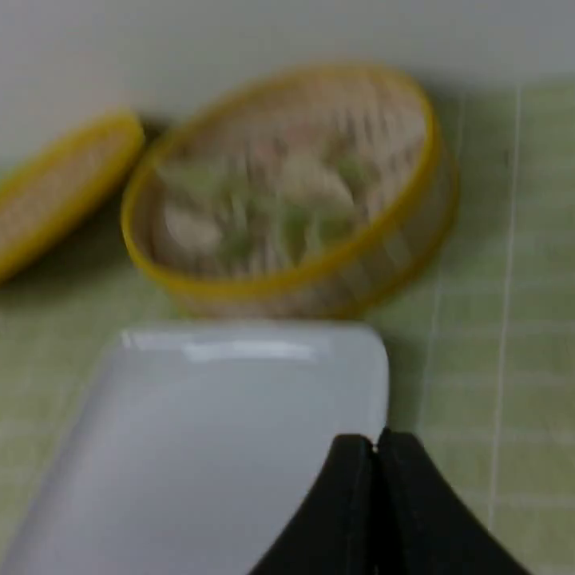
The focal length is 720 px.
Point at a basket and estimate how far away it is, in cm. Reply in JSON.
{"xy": [364, 101], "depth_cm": 62.3}
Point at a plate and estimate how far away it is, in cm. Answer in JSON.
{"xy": [223, 402], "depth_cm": 50.8}
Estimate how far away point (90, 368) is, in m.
0.595
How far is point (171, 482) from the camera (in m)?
0.483
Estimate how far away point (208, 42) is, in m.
0.649
